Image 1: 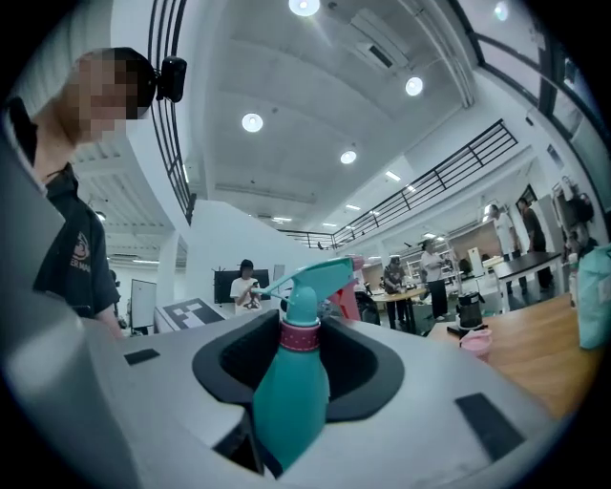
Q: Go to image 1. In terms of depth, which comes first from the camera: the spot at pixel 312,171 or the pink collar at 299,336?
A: pink collar at 299,336
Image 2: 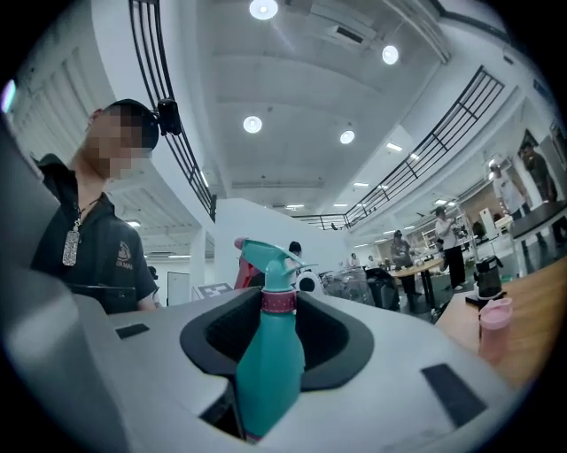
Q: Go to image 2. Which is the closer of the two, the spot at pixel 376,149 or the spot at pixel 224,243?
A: spot at pixel 224,243
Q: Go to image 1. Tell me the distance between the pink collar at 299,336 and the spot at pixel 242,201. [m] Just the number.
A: 5.52
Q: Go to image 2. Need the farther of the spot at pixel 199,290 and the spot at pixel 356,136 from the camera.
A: spot at pixel 356,136
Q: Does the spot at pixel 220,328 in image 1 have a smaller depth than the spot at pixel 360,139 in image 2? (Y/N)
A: Y
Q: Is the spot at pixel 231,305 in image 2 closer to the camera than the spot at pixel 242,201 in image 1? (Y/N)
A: Y
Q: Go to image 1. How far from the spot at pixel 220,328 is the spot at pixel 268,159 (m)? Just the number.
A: 4.39
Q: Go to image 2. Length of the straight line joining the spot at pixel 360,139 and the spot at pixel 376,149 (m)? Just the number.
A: 0.73
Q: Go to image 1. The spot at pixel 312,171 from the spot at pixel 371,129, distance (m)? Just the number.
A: 2.07
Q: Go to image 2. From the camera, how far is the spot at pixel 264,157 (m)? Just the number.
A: 3.90
